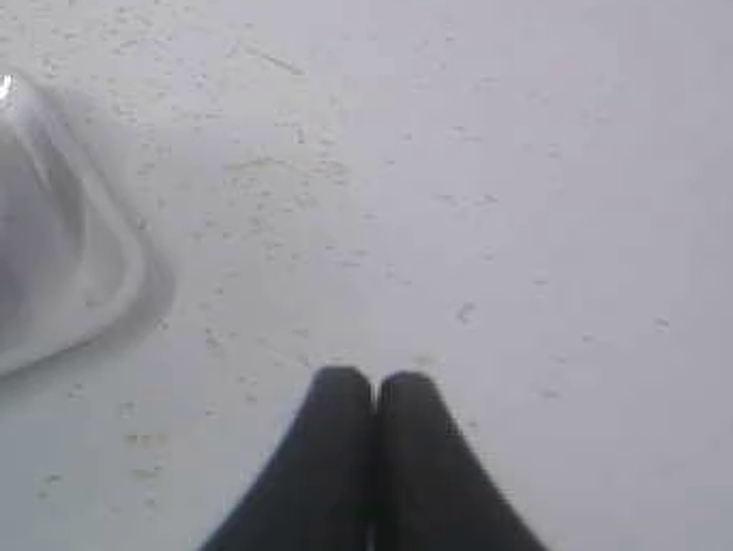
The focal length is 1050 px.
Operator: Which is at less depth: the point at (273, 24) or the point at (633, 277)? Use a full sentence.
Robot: Of the point at (633, 277) and the point at (273, 24), the one nearer the lens is the point at (633, 277).
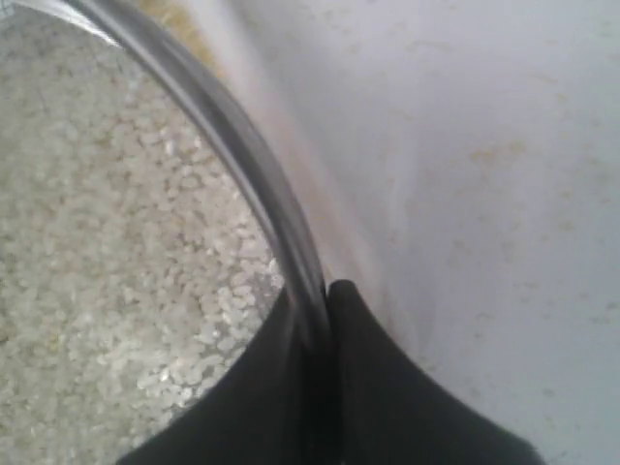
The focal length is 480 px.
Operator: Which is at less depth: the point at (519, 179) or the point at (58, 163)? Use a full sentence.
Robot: Of the point at (58, 163) and the point at (519, 179), the one nearer the lens is the point at (58, 163).
